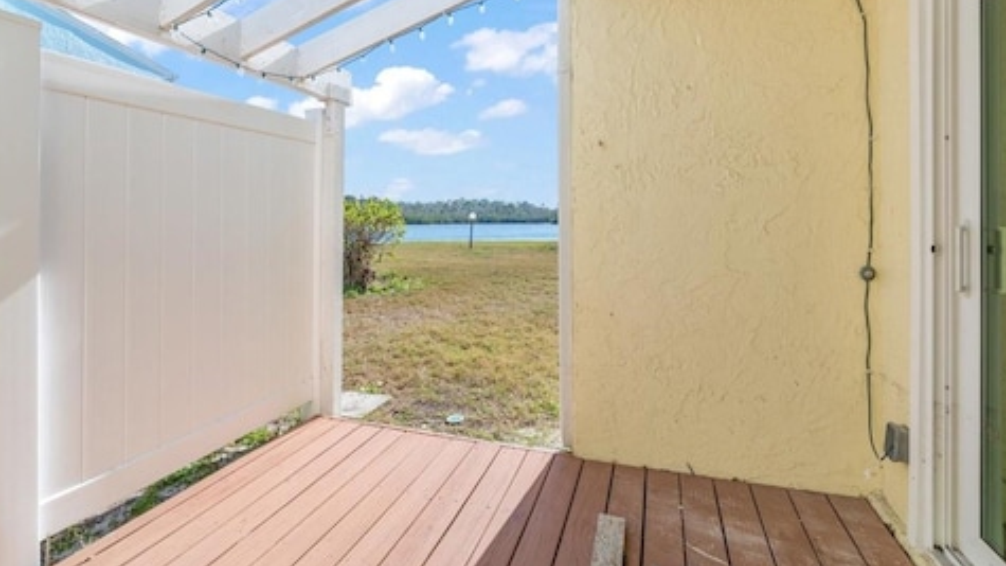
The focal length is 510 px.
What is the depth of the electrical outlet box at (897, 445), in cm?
180.5
